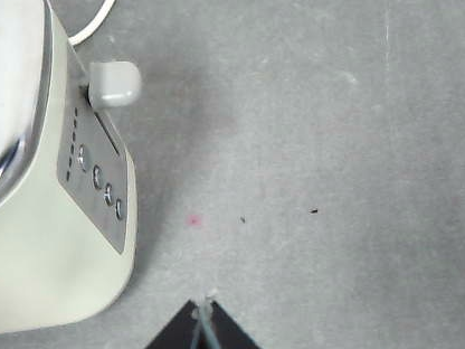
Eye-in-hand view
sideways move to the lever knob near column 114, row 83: Left by 52 millimeters
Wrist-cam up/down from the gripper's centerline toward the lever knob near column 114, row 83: Up
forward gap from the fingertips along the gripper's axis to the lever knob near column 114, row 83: 168 millimeters
